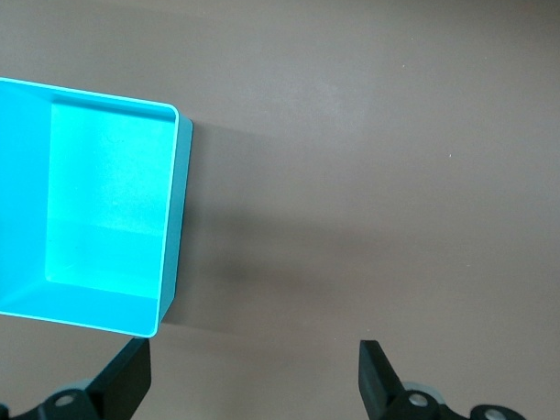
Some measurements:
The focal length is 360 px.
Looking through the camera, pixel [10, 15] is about 0.518 m away.
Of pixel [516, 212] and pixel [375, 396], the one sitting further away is pixel [516, 212].
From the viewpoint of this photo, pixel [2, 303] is 0.483 m away.
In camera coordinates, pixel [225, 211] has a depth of 0.558 m.
